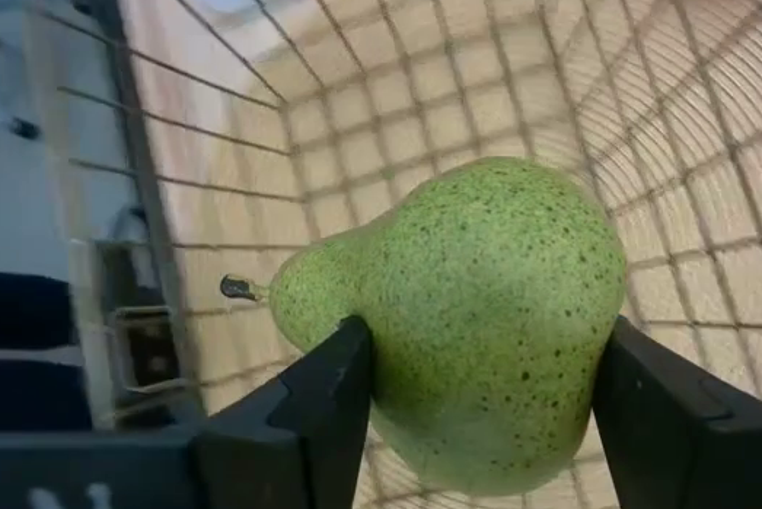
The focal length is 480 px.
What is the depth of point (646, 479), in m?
0.072
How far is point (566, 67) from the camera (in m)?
0.251
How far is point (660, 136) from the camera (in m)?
0.239
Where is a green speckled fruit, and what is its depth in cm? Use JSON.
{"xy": [478, 276], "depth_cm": 8.6}
